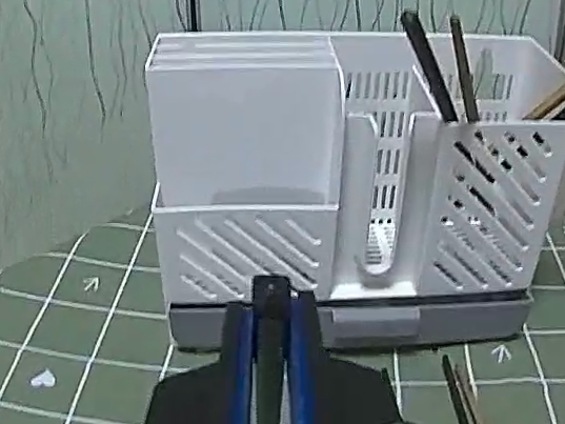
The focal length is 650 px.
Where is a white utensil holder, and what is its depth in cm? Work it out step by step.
Position in the image: (313, 148)
Opposite edges: (158, 188), (557, 188)
Apparent span = 557 - 158 = 399 px
Actual span ≈ 23.6 cm
Distance from the camera = focal length × actual span / apparent span = 650 × 23.6 / 399 = 38.4 cm
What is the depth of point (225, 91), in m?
0.345
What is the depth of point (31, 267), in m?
0.471
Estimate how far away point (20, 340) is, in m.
0.405
